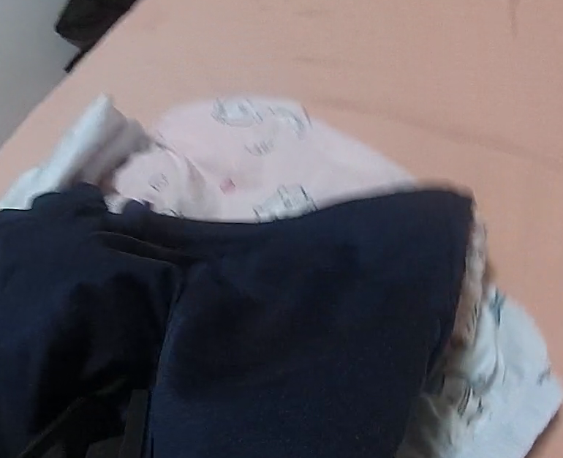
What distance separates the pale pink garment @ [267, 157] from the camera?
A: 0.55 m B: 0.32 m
B: 0.32 m
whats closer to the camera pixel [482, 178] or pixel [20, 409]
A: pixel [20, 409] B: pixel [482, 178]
A: pixel [20, 409]
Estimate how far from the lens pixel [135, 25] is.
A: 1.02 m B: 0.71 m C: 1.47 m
B: 0.71 m
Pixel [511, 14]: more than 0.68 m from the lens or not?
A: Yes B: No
B: No
